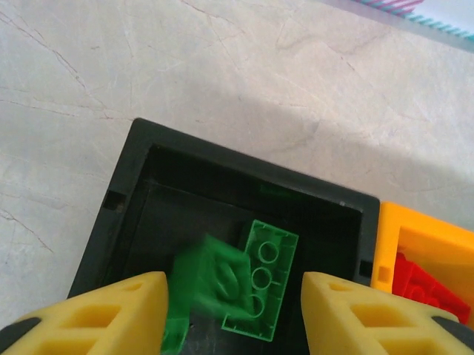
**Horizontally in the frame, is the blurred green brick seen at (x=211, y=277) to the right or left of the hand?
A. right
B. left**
B

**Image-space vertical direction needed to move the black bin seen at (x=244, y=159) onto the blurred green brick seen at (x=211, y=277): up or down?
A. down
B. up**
A

